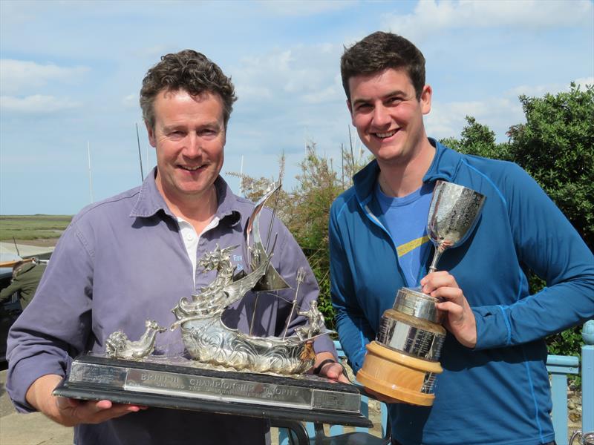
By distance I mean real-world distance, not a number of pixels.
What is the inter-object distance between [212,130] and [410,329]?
1.15 meters

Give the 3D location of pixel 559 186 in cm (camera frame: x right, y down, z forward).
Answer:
(256, -35, 639)

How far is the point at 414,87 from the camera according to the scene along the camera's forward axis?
285 centimetres

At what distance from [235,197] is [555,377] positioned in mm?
2645

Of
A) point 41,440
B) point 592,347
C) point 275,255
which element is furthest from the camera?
point 41,440

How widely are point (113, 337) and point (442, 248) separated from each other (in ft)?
4.36

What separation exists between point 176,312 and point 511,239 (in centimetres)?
140

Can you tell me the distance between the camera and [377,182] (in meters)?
3.11

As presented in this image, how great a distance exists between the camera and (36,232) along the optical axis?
46.8 feet

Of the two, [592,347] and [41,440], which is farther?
[41,440]

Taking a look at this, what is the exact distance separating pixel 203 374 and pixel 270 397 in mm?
273

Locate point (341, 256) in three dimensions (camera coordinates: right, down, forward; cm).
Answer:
(22, 17, 319)

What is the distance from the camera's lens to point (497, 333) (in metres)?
2.58

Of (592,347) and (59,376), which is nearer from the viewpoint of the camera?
(59,376)

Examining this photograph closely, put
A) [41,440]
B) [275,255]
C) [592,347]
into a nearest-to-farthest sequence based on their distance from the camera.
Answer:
[275,255], [592,347], [41,440]

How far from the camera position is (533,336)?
2.61 metres

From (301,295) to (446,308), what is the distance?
0.76m

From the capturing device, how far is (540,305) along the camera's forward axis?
8.62 feet

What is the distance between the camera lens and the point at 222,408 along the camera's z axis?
7.83 ft

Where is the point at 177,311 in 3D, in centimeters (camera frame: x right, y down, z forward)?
(-48, 35, 259)

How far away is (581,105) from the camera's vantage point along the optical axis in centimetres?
672

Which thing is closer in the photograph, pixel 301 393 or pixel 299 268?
pixel 301 393

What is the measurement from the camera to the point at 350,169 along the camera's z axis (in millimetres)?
7094
